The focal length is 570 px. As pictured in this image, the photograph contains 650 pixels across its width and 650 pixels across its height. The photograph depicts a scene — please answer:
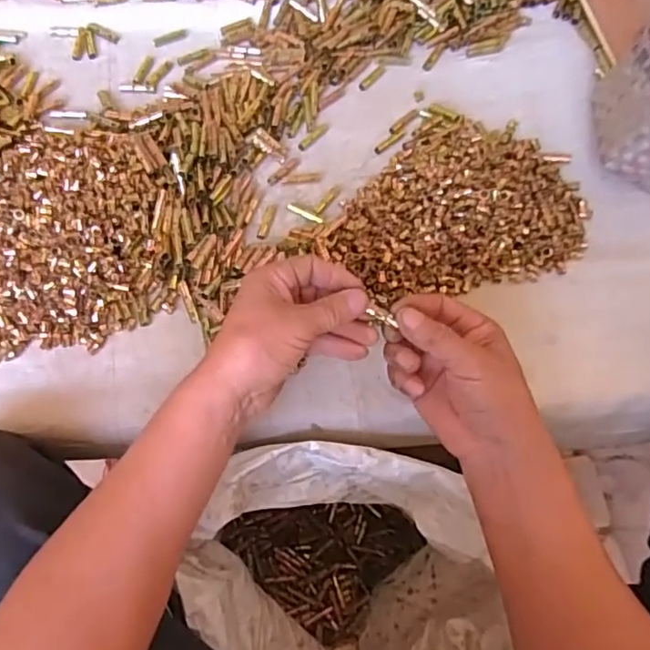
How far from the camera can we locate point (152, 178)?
541 mm

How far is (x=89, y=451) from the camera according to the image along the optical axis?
0.472 m

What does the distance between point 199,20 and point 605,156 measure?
1.555 feet

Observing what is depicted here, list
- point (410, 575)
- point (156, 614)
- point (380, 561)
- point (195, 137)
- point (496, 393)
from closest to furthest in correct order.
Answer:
point (156, 614) → point (496, 393) → point (195, 137) → point (410, 575) → point (380, 561)

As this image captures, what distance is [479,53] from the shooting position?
68.9cm

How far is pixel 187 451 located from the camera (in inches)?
14.34

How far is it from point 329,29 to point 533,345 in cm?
42.8

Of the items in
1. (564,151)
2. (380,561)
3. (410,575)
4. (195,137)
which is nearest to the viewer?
(195,137)

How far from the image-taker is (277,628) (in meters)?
0.563

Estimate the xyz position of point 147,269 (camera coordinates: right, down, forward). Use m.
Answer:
(-0.169, -0.052, 0.521)

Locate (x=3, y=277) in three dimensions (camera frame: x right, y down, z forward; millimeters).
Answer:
(-293, -43, 486)

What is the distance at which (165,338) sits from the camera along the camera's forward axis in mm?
511

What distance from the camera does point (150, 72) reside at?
0.640m

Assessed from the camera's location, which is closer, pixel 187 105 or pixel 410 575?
pixel 187 105

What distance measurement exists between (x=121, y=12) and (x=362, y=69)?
0.984ft

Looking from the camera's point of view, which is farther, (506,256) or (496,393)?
(506,256)

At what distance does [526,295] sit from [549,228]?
70 millimetres

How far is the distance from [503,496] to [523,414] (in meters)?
0.059

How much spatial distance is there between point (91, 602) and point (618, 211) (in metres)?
0.571

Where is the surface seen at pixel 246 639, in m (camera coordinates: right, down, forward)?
(-0.071, 0.276, 0.502)

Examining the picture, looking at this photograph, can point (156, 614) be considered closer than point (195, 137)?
Yes

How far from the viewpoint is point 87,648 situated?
0.301 m

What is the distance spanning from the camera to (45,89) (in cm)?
61.5
